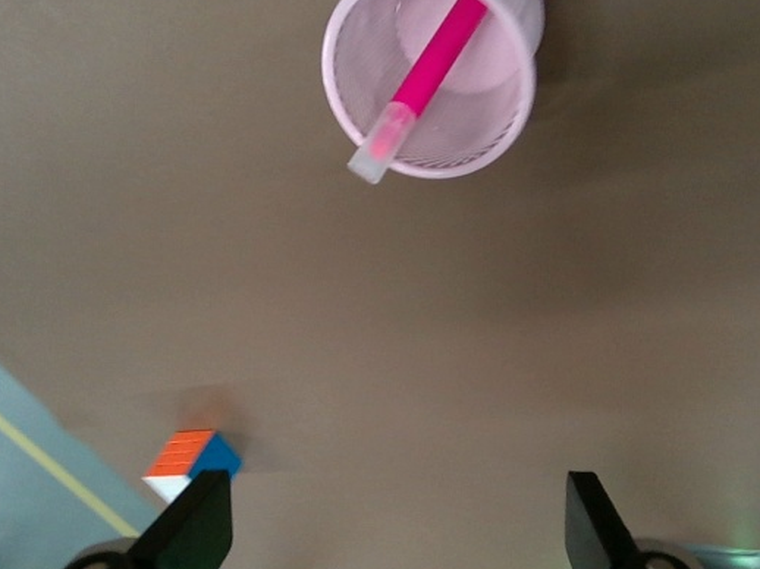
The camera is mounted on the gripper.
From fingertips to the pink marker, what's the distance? The pink marker is 178 mm away.
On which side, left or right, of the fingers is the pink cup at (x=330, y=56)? Left, no doubt.
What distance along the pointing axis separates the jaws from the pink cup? 85 mm more.
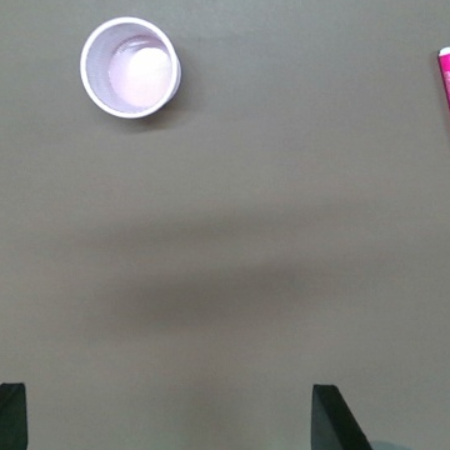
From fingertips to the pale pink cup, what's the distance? The pale pink cup is 435 mm away.
